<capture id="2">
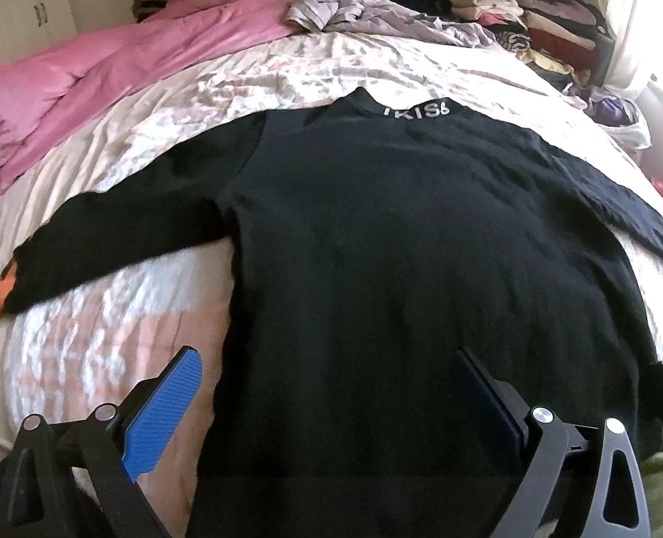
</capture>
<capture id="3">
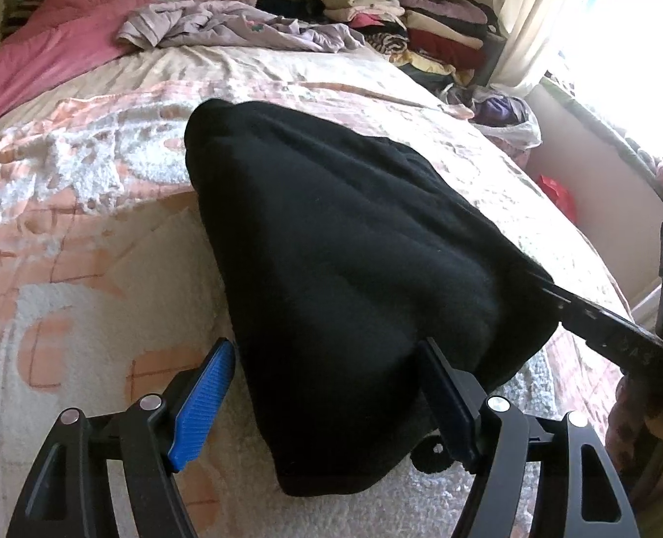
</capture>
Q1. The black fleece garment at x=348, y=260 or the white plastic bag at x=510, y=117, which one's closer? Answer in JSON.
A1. {"result": "black fleece garment"}

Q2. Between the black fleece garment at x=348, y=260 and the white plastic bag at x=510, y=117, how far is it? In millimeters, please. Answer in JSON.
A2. {"result_mm": 1477}

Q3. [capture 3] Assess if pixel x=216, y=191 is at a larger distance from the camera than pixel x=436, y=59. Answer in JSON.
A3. {"result": false}

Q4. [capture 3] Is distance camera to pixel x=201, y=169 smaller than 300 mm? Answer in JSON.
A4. {"result": true}

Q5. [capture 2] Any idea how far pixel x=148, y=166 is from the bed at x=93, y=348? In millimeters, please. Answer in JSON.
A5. {"result_mm": 203}

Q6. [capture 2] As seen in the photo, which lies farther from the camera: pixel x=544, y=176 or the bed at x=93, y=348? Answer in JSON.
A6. {"result": "pixel x=544, y=176"}

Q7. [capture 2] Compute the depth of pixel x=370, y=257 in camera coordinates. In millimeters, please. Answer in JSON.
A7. {"result_mm": 204}

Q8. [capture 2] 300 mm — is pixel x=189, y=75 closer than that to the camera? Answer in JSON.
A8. {"result": false}

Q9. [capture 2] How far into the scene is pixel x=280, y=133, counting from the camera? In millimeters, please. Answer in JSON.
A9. {"result_mm": 296}

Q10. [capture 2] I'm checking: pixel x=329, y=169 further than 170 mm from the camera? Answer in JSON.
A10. {"result": true}

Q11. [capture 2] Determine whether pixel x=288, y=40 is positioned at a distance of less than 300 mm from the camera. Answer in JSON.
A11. {"result": false}

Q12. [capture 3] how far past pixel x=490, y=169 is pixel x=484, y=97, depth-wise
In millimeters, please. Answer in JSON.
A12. {"result_mm": 746}

